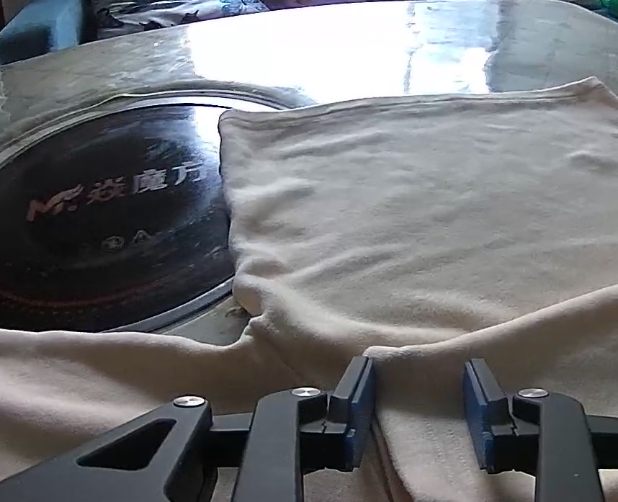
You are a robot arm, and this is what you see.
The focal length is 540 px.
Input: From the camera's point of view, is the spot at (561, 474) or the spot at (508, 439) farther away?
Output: the spot at (508, 439)
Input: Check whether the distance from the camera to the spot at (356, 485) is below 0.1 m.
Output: No
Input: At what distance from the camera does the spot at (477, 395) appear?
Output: It's roughly 0.117 m from the lens.
